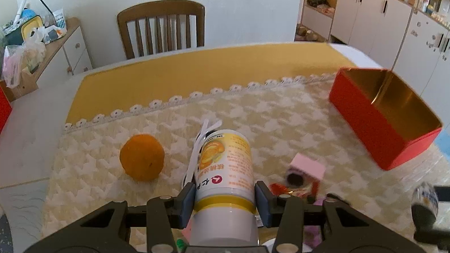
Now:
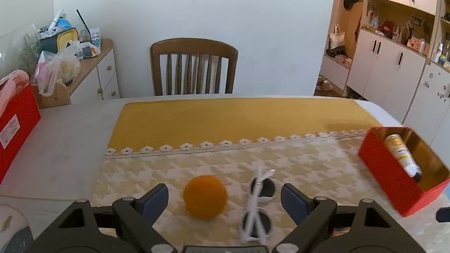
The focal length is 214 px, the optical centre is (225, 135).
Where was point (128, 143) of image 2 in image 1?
[82, 115]
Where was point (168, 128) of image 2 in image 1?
[120, 92]
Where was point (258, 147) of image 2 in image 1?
[210, 98]
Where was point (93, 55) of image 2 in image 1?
[59, 36]
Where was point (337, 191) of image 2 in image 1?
[300, 140]
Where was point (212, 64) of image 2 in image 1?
[181, 22]
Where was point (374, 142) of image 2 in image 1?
[347, 85]
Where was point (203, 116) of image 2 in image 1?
[156, 74]
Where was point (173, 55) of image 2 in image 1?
[140, 21]
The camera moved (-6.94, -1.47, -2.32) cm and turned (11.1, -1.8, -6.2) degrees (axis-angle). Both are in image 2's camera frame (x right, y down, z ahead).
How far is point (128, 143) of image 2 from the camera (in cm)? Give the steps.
Match in image 1: (82, 115)
Lens distortion: too large to triangulate
Depth ≈ 35.9 cm
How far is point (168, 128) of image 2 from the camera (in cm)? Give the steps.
Match in image 1: (120, 92)
Lens distortion: too large to triangulate
Depth ≈ 40.6 cm
